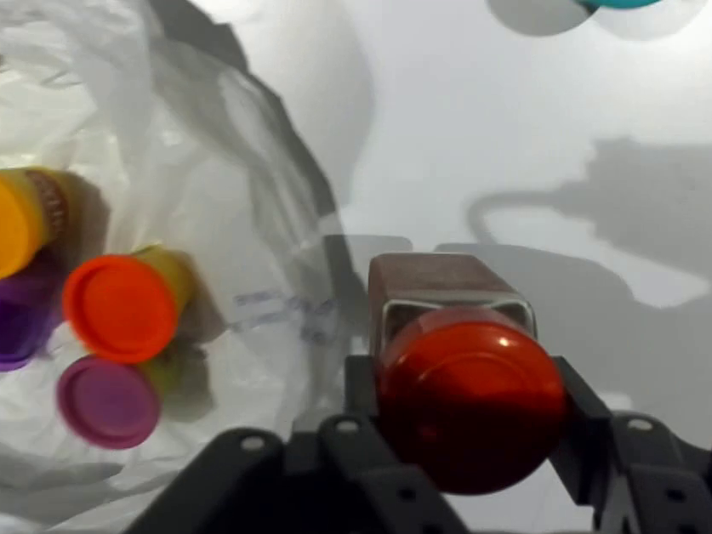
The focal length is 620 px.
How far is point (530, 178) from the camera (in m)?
0.292
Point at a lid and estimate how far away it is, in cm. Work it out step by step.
Location: (108, 402)
Endpoints: (57, 391), (158, 417)
Apparent span = √((158 − 57)² + (417 − 391)²) = 104 px
True span ≈ 5.0 cm
Distance = focal length × true span ÷ apparent span = 620 × 5.0 ÷ 104 = 29.8 cm
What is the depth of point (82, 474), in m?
0.377
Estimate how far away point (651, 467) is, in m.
0.105
